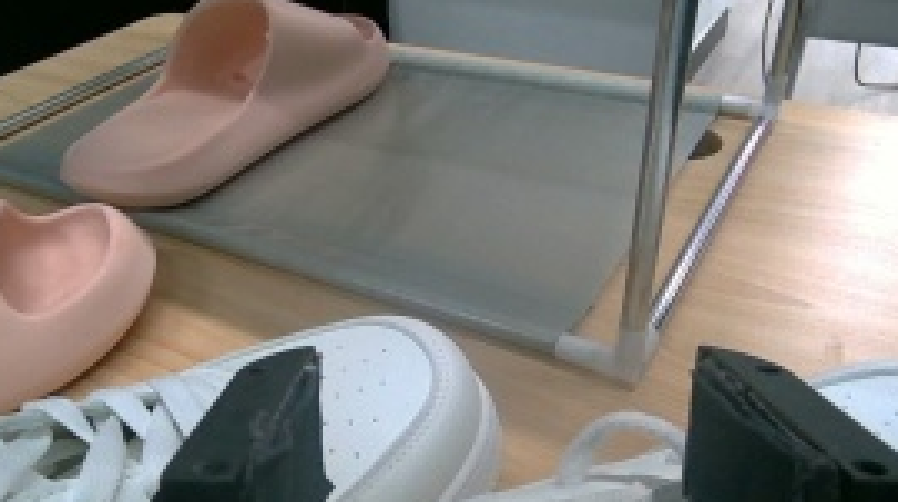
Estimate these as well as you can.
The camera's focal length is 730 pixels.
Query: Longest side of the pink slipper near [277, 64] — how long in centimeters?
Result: It's 19.8 centimetres long.
